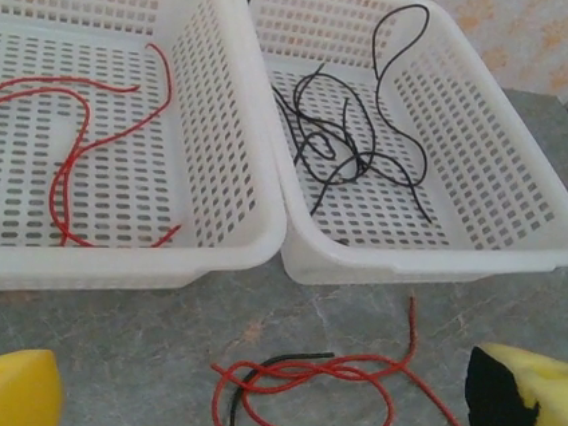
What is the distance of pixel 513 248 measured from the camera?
48.0 centimetres

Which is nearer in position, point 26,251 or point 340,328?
point 26,251

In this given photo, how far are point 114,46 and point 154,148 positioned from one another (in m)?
0.135

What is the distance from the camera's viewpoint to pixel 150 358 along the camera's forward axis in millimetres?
354

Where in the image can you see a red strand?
[70, 162]

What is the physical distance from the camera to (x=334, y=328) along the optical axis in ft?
1.383

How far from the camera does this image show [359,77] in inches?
24.53

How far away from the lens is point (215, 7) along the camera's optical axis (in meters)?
0.450

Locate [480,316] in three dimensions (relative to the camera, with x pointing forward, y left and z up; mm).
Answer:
(485, -174, -92)

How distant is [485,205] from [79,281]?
0.369m

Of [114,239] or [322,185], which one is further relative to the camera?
[322,185]

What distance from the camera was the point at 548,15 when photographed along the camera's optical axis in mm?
670

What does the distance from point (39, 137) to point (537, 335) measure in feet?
1.541

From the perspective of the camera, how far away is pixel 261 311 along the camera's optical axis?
406 millimetres

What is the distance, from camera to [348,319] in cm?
43.1

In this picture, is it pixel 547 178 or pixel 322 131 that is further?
pixel 322 131

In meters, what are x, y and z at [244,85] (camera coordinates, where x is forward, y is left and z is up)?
(0.389, 0.030, 0.096)

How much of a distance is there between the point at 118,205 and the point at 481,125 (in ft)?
1.159
